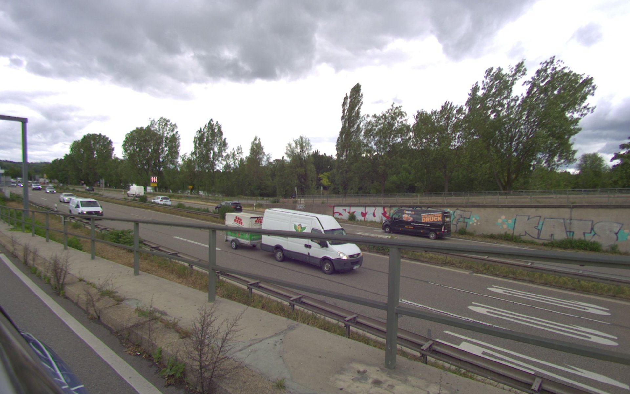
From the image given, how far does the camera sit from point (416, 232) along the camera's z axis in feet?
95.5

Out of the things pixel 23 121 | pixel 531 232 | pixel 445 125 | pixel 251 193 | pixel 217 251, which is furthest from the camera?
pixel 251 193

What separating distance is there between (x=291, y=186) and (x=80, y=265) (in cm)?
6933

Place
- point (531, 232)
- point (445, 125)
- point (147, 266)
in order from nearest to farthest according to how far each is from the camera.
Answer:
point (147, 266) → point (531, 232) → point (445, 125)

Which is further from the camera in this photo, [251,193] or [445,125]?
[251,193]

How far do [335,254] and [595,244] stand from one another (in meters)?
22.3

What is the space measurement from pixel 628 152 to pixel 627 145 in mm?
2147

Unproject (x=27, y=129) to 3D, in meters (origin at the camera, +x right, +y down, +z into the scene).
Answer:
(-20.86, -4.73, 24.13)

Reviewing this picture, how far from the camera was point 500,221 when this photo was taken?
97.1 feet

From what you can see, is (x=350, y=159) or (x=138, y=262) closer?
(x=138, y=262)

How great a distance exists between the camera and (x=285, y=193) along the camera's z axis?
226 ft

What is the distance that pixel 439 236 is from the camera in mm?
27892

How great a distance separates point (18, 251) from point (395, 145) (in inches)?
1576

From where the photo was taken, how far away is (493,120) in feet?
125

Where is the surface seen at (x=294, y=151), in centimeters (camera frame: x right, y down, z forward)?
(-303, -864, 6514)

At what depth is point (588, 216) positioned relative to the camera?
1007 inches

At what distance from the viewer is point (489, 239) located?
2924 cm

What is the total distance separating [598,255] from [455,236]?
30.9 ft

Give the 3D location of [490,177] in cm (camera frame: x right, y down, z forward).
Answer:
(2520, -249, 4585)

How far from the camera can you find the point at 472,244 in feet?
88.0

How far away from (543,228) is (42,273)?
3254 centimetres

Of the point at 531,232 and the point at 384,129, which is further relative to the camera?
the point at 384,129

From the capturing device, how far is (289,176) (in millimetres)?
69266
